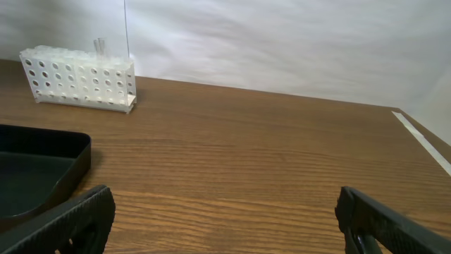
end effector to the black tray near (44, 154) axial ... 19 cm
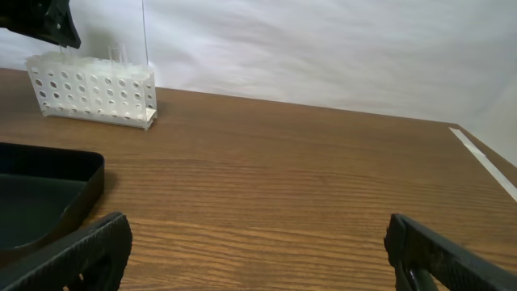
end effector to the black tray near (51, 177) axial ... 19 cm
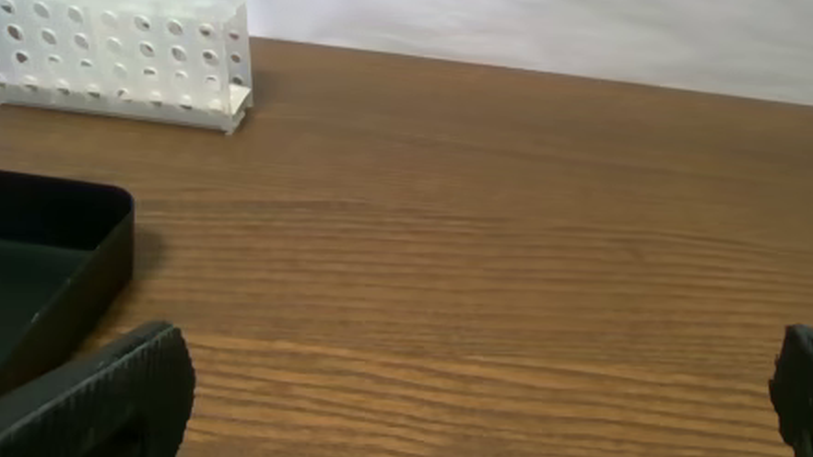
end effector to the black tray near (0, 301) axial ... 15 cm
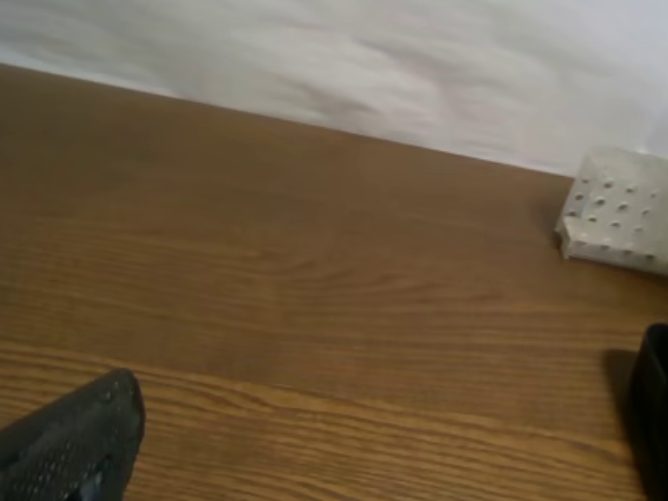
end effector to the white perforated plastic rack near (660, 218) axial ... 35 cm
